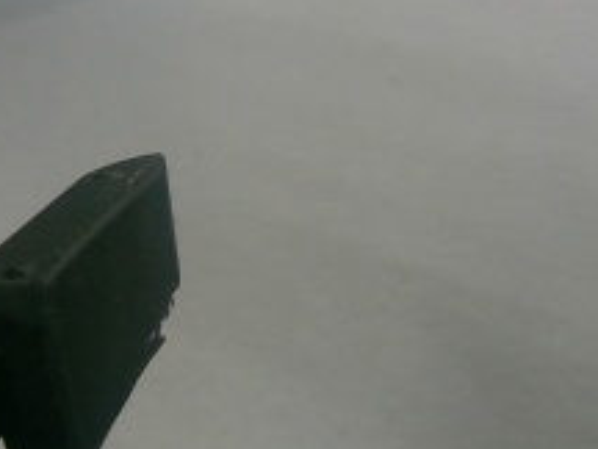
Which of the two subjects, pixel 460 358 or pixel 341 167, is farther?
pixel 341 167

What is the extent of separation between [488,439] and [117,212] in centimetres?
9.5

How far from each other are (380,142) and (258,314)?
0.194 ft

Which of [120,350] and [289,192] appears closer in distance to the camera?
[120,350]

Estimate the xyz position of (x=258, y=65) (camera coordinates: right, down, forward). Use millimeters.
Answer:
(-12, -51, 191)

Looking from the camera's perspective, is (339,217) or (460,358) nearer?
(460,358)

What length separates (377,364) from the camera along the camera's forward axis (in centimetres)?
14.2

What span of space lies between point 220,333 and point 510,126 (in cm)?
9.8

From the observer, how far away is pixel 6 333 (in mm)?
70

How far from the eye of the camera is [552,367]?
0.14 metres

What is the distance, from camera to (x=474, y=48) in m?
0.18

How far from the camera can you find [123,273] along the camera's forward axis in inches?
3.28

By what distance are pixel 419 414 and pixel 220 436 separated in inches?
1.78

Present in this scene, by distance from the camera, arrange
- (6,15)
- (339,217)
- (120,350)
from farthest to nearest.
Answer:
(6,15), (339,217), (120,350)

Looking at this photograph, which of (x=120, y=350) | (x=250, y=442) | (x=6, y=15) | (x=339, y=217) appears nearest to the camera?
(x=120, y=350)

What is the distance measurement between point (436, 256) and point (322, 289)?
0.03 metres

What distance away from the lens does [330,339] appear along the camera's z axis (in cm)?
14.7

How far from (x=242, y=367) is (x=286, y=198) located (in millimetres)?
47

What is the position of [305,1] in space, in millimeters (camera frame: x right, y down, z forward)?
(3, -76, 201)

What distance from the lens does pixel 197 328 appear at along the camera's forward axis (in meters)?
0.15

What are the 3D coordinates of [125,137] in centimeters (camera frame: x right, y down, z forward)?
(-5.1, -2.6, 18.5)

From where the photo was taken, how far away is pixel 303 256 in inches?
6.23

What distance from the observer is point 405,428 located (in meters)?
0.14
